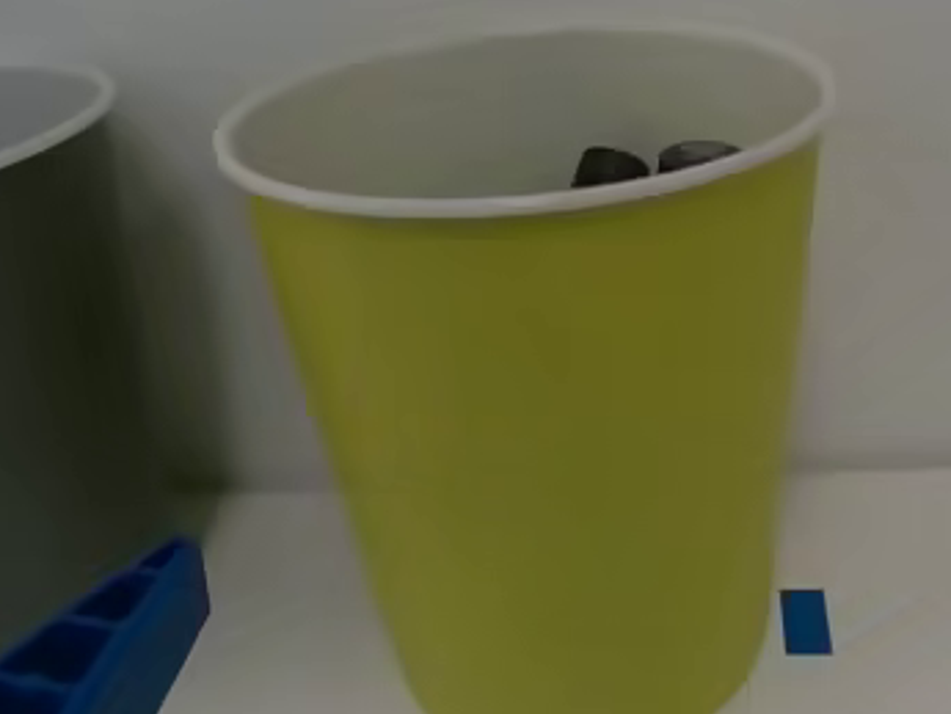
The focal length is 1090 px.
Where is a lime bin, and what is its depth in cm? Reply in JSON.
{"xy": [549, 464], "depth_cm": 32.1}
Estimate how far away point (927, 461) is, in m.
0.545
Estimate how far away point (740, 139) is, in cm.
42.0
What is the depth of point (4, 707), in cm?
11.6
